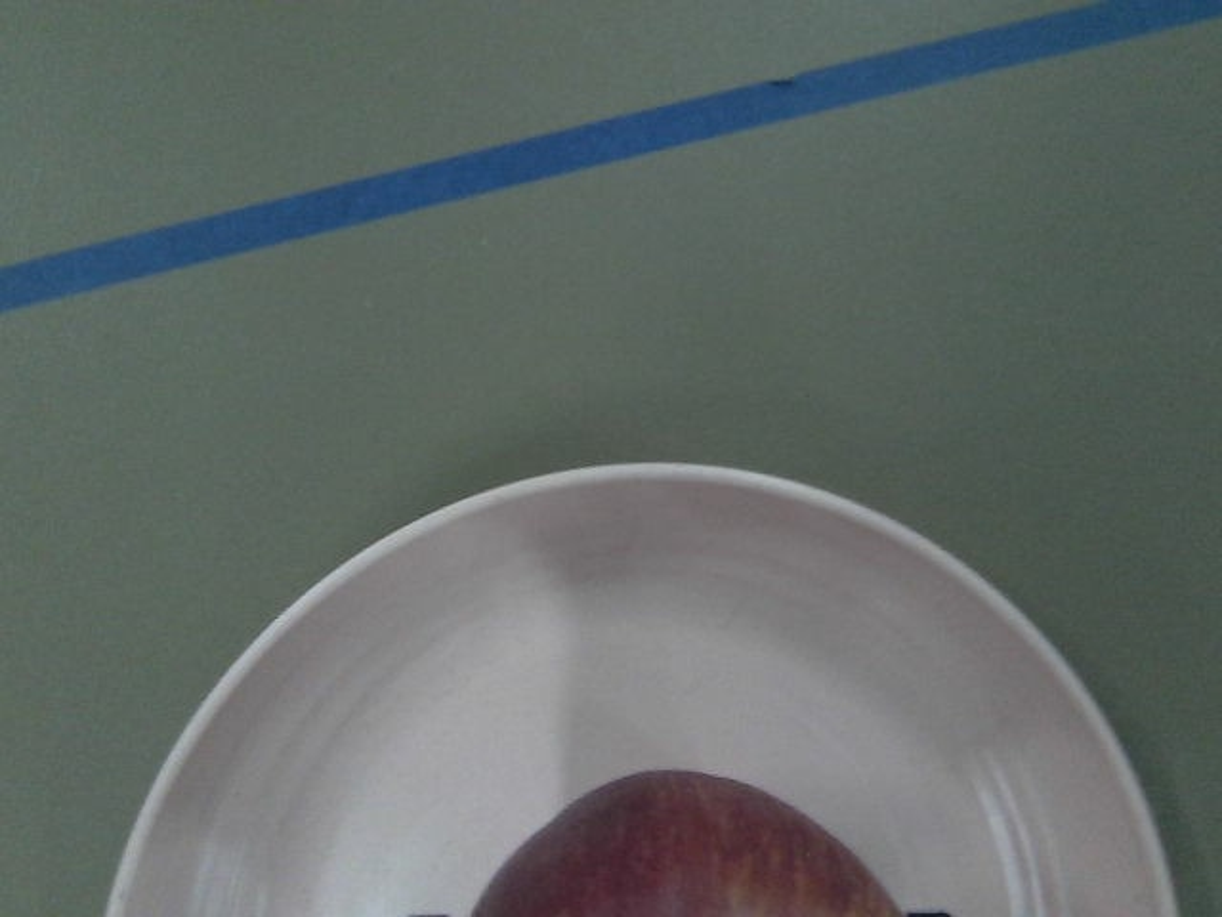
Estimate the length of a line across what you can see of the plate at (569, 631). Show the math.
Physical size ≈ 16.3 cm
Edges: (214, 690), (1083, 690)
Size in the image = 1083 - 214 = 869 px
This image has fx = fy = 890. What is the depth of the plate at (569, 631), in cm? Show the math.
Distance = focal length · physical size / size in the image = 890 · 16.3 / 869 = 16.7 cm
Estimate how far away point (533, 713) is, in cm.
18.3
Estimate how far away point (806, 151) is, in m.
0.204
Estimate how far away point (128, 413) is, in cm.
19.6
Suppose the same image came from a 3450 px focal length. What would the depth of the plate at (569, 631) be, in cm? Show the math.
Distance = focal length · physical size / size in the image = 3450 · 16.3 / 869 = 64.7 cm
